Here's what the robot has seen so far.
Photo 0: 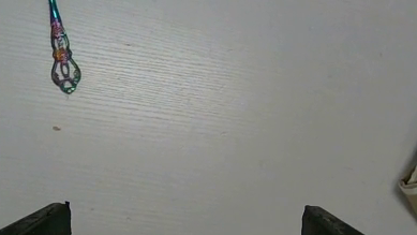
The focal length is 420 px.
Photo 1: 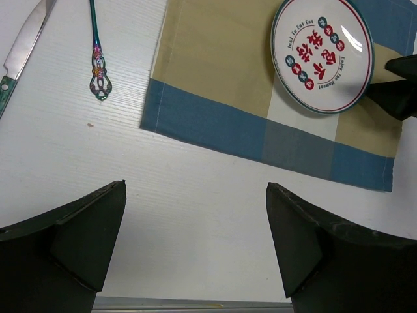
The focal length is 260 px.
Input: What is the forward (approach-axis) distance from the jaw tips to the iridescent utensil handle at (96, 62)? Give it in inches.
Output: Around 8.1 inches.
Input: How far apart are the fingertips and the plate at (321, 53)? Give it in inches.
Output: Around 15.1 inches.
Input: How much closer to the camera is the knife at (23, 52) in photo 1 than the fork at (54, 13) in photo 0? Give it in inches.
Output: 3.5 inches.
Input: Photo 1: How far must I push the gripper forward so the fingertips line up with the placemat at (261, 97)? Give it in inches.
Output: Around 9.2 inches.
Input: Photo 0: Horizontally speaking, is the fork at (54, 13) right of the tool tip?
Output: No.
